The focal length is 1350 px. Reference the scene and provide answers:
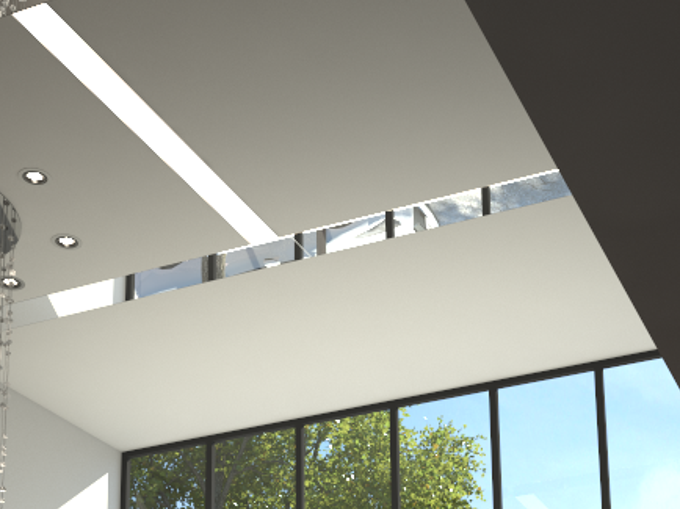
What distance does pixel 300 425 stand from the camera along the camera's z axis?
11.6 meters

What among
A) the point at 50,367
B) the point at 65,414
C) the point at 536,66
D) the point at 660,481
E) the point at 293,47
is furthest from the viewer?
the point at 65,414

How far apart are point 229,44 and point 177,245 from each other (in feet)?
6.54

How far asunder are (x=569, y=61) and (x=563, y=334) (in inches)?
315

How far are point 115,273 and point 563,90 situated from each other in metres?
7.31

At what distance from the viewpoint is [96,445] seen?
39.2ft

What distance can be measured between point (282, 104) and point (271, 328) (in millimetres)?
2612

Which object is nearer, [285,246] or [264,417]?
[285,246]

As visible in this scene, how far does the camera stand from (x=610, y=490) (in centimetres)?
1009

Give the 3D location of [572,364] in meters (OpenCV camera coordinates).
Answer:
(1.80, 0.81, 10.67)

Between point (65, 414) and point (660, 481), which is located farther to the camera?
point (65, 414)

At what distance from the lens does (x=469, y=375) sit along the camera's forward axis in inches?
427

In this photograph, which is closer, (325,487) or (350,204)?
(350,204)

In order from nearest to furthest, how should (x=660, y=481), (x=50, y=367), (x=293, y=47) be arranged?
(x=293, y=47), (x=660, y=481), (x=50, y=367)

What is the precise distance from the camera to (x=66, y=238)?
363 inches

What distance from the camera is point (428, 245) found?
360 inches

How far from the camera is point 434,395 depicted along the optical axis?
1111cm

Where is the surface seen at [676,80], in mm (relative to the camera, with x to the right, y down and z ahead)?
(568, -284, 2433)

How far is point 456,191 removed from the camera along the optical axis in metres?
8.62

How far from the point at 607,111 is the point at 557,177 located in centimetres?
604

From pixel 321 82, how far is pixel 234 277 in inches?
85.3

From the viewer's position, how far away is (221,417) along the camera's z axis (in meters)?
11.6

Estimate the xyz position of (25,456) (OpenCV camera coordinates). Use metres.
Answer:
(-2.51, 1.58, 11.01)
